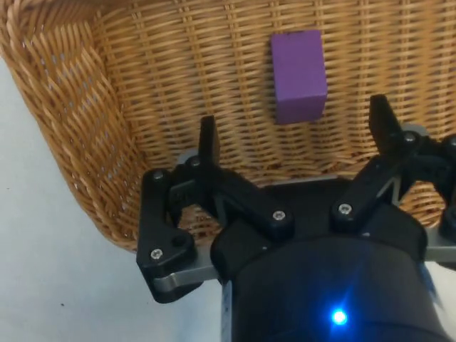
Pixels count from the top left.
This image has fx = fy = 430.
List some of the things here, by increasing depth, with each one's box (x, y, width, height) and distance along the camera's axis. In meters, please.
- purple block: [271, 31, 56, 93], 0.257 m
- brown wicker basket: [0, 0, 456, 249], 0.290 m

